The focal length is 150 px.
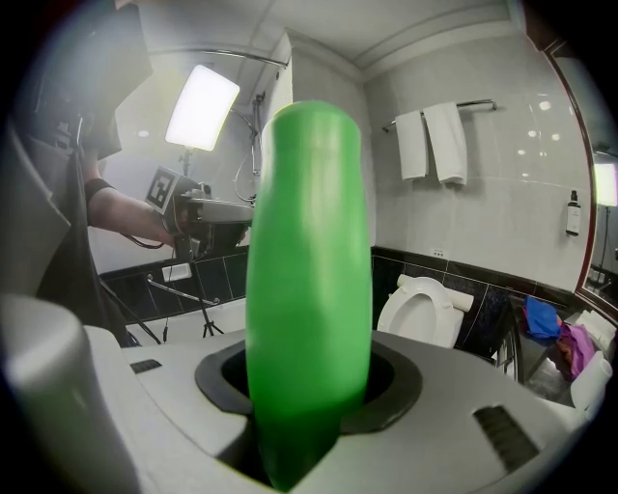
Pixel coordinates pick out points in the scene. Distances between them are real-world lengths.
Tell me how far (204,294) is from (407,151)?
1737 mm

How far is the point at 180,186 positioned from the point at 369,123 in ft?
3.643

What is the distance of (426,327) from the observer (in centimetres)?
49.6

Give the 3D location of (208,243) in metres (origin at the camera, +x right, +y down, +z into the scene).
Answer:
(-0.176, -0.010, 0.224)

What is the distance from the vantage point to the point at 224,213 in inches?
6.82

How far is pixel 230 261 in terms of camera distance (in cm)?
117.4

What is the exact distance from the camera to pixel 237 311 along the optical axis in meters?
1.151

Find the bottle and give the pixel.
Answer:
[309,289]

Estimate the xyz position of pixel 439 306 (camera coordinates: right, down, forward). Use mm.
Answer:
(521, 229, 444)

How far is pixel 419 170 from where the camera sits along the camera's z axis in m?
0.534

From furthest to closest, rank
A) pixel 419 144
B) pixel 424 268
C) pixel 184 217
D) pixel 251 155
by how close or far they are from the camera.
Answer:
pixel 251 155 > pixel 424 268 > pixel 419 144 > pixel 184 217

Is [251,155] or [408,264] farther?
[251,155]

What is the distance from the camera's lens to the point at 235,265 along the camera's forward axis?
1200 millimetres

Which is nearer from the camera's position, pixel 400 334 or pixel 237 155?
pixel 400 334

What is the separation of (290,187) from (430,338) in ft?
2.567

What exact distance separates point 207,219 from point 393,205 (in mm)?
905

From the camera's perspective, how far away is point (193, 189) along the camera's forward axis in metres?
0.185

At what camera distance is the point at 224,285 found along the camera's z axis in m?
1.171
